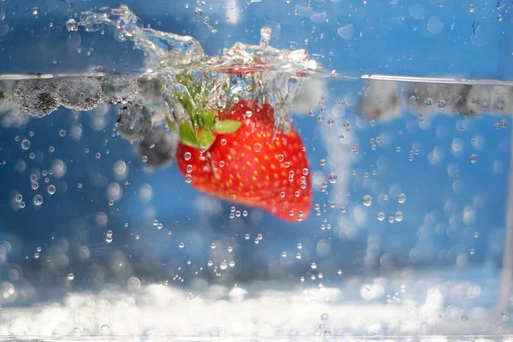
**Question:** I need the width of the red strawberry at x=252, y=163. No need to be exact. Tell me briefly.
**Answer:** The red strawberry at x=252, y=163 has a width of 4cm.

